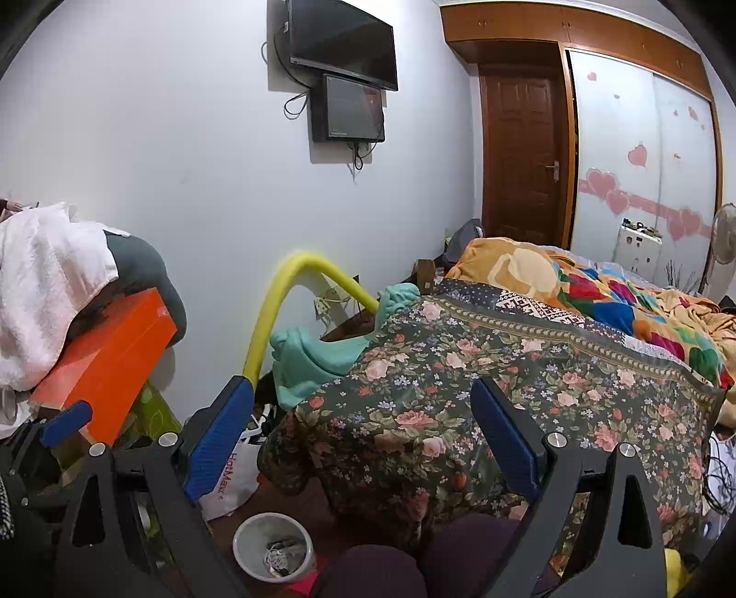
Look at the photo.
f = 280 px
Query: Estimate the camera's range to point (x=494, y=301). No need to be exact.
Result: About 28 inches from the camera.
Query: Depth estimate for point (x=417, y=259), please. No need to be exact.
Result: Estimated at 77 inches.
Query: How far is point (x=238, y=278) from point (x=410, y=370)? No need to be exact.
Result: ~27 inches
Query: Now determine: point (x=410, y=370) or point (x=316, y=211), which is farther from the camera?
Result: Point (x=316, y=211) is the more distant one.
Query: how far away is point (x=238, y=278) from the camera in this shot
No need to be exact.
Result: Depth: 36 inches.
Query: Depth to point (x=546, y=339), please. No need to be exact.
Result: Maybe 22 inches.
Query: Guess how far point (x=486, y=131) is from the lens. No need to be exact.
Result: Its depth is about 90 inches.
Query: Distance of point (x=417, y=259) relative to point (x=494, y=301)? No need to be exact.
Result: That's roughly 51 inches.
